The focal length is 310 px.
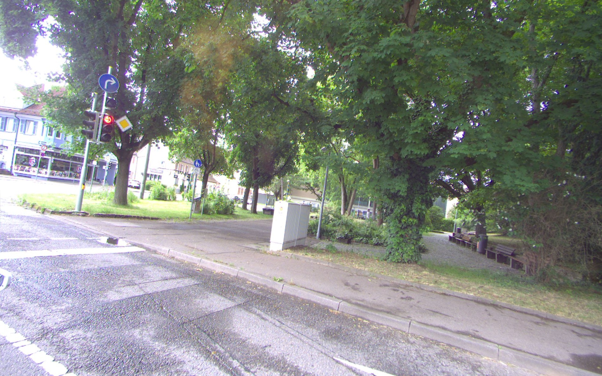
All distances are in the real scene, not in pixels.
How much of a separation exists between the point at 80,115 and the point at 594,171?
60.6 ft

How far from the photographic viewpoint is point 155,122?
14.6 meters

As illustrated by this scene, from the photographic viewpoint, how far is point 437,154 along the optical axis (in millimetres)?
8425

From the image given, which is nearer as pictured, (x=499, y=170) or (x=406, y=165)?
(x=499, y=170)

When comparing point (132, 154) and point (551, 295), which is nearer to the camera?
point (551, 295)

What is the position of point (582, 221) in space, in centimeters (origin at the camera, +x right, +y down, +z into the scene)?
(685, 58, 756)

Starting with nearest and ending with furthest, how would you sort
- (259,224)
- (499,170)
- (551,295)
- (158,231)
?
(499,170) → (551,295) → (158,231) → (259,224)

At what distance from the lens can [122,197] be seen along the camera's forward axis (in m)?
15.6

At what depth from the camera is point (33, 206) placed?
10628 mm

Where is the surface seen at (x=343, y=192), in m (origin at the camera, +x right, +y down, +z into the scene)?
(5.61, -0.49, 42.31)

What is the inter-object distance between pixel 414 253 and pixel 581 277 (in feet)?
17.7

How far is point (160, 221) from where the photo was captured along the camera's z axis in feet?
42.5

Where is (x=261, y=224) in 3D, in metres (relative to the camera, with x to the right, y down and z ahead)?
(-2.40, 1.58, 17.92)

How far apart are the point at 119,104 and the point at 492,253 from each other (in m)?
19.2

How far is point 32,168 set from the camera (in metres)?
36.5

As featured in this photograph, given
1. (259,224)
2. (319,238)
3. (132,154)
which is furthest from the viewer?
(259,224)

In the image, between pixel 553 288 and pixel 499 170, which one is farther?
pixel 553 288

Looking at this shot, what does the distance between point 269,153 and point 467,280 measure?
1858 centimetres

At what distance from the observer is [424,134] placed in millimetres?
6146

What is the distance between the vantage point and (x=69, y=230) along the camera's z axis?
25.6 feet

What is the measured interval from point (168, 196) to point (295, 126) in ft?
82.3

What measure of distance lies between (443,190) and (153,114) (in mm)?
27978

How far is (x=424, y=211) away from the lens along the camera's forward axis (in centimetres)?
768
